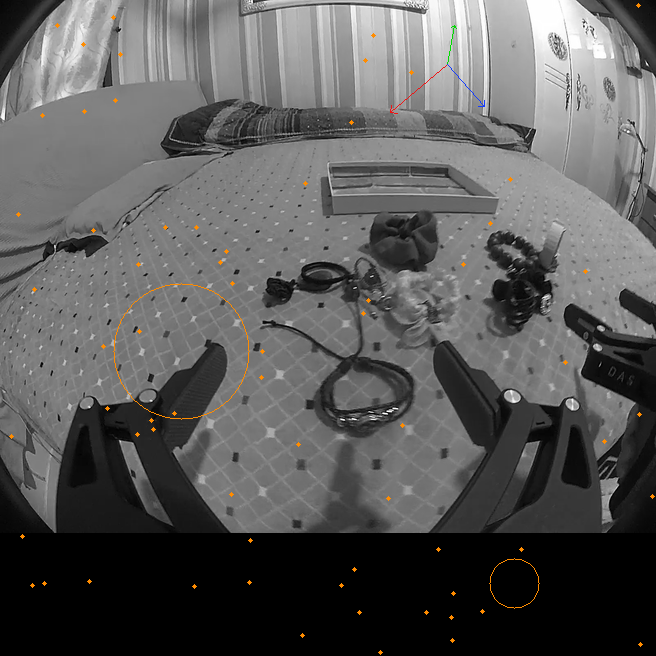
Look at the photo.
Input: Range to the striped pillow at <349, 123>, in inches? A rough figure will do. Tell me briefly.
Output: 43 in or so.
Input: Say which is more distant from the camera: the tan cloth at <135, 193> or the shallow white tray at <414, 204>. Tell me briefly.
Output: The tan cloth is more distant.
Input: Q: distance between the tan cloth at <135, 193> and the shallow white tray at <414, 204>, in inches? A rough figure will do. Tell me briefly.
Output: Estimated: 31 in.
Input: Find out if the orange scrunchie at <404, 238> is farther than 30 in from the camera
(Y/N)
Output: N
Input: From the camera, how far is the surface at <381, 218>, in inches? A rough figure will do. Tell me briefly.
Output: Approximately 12 in.
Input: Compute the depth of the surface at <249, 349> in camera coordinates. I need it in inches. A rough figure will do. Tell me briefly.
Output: Roughly 8 in.
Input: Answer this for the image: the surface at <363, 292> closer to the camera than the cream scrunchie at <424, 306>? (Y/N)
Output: N
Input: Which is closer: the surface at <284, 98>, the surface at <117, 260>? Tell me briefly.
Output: The closer one is the surface at <117, 260>.
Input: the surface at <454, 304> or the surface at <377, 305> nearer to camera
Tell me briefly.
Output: The surface at <454, 304>.
